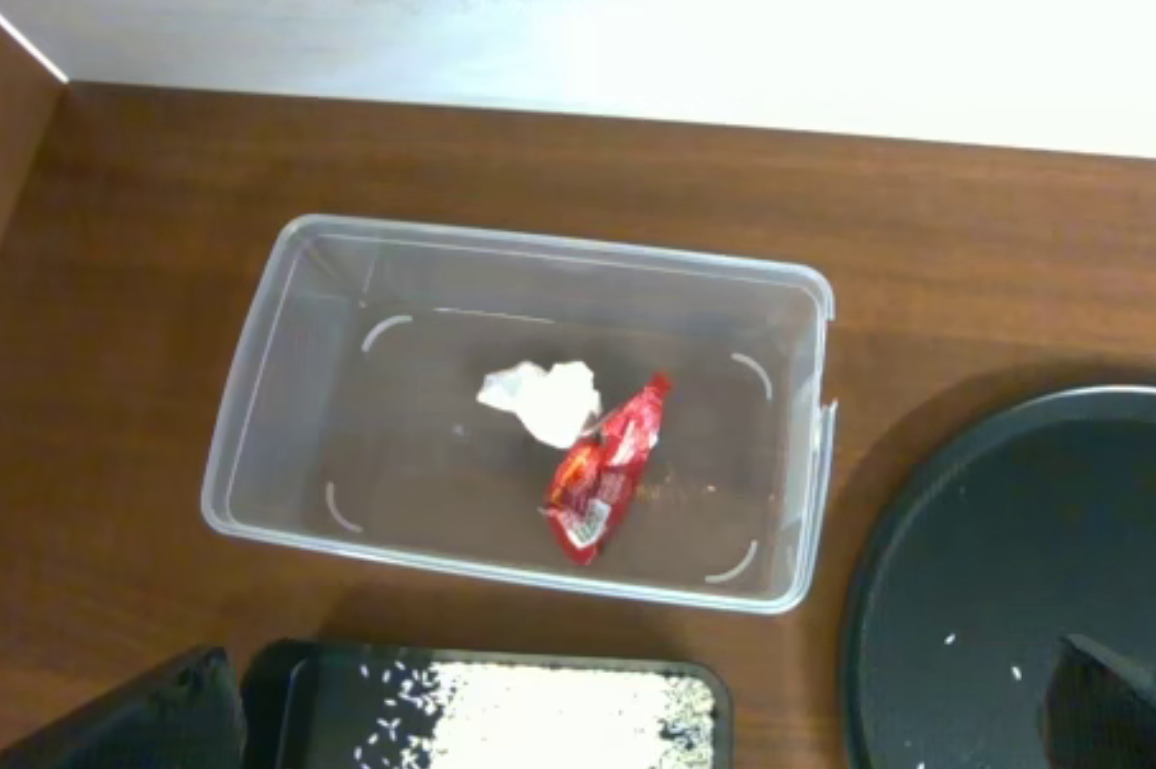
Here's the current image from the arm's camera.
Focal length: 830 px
### What's the camera's distance to the white tissue scrap located at [551, 395]? Answer in metres. Format: JSON
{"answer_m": 0.498}

### Planning a pinch grasp: is the white tissue scrap located at [551, 395] narrower than the 0.029 meters finger gap? Format: JSON
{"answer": false}

### Give me the width of the red wrapper, please. Answer in metres. Format: JSON
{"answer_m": 0.043}

### Tell me the actual length of the red wrapper. Answer in metres. Format: JSON
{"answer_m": 0.097}

### What's the camera depth reading for the red wrapper? Answer in metres. Format: JSON
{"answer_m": 0.491}

